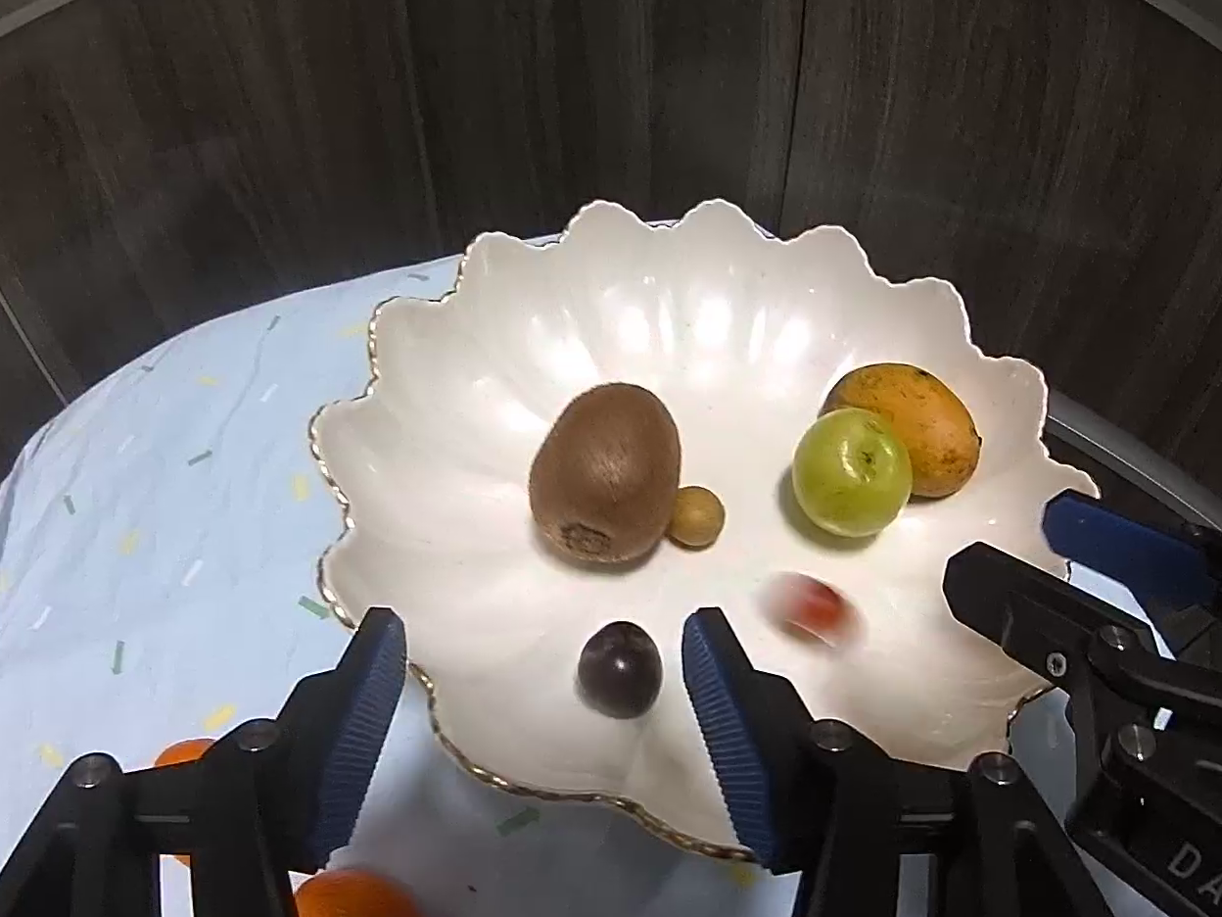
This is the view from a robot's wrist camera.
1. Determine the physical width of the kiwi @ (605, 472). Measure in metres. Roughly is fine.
0.05
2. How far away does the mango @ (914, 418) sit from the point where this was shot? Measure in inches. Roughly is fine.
8
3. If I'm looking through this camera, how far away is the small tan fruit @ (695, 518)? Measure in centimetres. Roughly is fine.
21
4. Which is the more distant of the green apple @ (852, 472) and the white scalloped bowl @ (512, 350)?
white scalloped bowl
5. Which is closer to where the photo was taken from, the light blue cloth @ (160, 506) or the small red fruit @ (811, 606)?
small red fruit
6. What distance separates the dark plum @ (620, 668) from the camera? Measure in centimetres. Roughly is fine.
17
